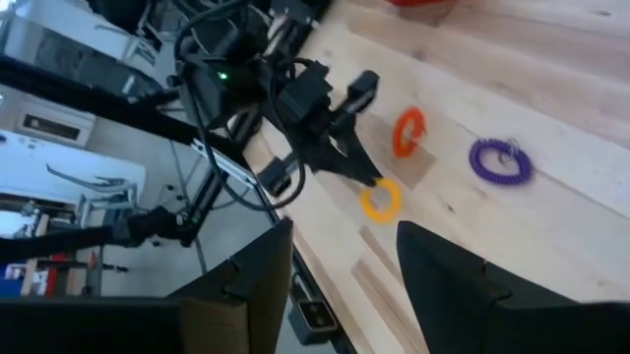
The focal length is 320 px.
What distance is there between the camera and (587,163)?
0.853 feet

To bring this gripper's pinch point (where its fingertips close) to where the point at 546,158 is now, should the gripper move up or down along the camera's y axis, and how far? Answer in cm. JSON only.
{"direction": "up", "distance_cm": 3.6}

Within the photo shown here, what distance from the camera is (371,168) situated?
13.62 inches

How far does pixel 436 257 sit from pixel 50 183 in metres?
4.09

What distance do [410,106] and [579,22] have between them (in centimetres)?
17.4

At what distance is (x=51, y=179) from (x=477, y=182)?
4.01 meters

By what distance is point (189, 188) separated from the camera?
10.659 feet

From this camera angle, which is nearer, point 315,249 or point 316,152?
point 316,152

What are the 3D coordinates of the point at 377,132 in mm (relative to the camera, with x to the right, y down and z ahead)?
(85, -64, 438)

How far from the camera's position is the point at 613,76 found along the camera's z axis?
0.26 meters

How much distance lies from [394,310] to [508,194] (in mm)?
170

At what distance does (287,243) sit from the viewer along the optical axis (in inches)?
3.61

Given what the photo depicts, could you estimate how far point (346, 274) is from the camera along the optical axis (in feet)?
1.36

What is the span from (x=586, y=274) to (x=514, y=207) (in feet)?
0.24

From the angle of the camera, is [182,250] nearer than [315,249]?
No

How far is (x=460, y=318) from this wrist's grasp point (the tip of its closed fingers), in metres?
0.05

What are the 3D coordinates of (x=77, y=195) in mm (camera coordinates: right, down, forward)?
(-2423, 164, 3226)

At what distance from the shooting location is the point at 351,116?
0.35 meters

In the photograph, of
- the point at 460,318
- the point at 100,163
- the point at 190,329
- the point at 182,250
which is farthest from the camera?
the point at 100,163

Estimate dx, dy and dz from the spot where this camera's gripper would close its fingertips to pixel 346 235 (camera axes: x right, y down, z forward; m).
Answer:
(0.031, 0.058, 0.323)

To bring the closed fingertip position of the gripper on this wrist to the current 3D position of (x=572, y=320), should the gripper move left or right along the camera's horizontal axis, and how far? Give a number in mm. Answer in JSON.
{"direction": "right", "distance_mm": 23}

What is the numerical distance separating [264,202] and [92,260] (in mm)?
3976

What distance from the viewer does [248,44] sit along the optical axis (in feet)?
1.14

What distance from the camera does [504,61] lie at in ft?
1.09

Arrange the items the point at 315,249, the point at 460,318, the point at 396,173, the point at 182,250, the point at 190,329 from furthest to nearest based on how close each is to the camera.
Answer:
the point at 182,250 > the point at 315,249 > the point at 396,173 > the point at 460,318 > the point at 190,329

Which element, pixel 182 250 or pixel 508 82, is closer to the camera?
pixel 508 82

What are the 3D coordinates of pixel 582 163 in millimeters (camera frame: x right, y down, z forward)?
(221, -13, 263)
